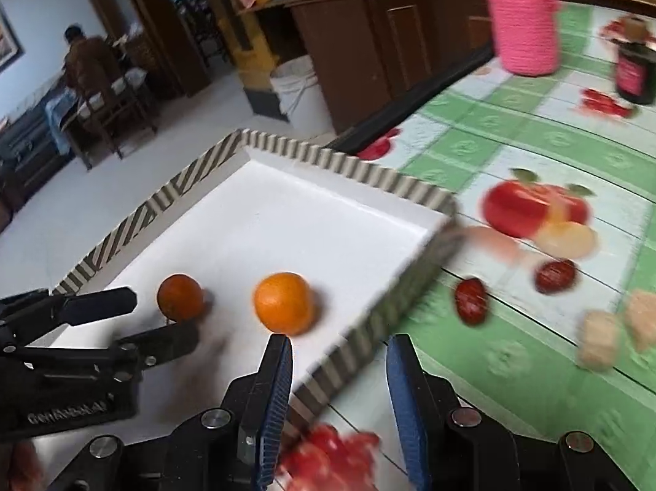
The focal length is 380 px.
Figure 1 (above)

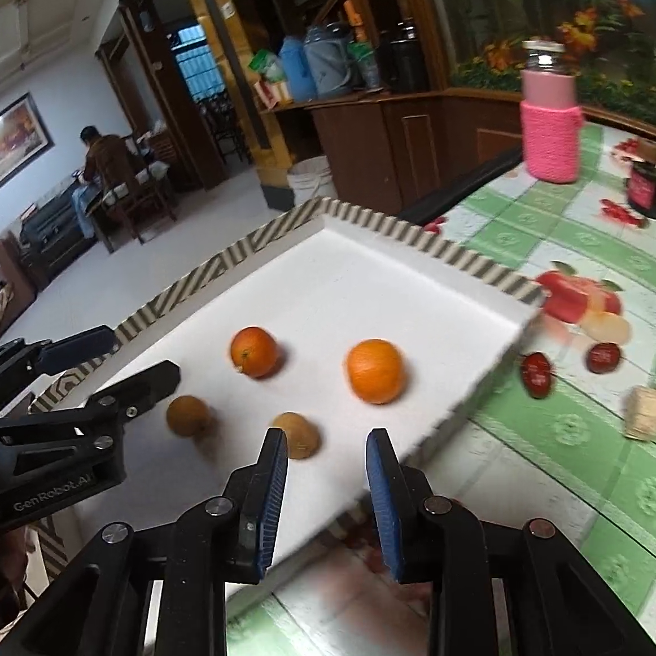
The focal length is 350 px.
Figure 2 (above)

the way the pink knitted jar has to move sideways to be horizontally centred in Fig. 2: left.
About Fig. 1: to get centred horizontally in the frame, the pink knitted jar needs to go left.
